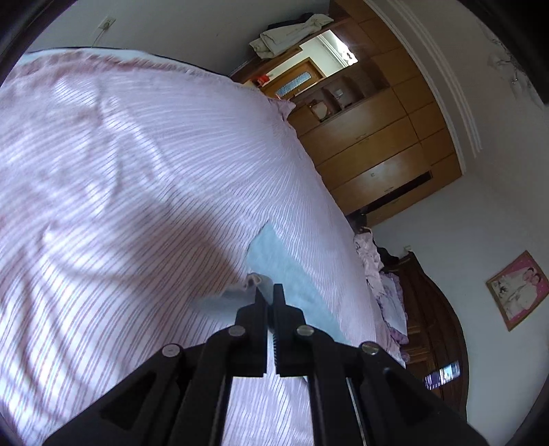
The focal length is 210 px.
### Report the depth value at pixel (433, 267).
1.707 m

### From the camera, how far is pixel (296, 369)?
0.063 m

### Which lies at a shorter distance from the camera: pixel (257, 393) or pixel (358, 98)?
pixel (257, 393)

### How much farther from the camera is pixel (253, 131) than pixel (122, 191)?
0.439 m

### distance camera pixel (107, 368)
0.102 m

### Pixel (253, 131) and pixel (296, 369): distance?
0.674 m

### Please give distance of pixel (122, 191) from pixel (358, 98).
3.033 m

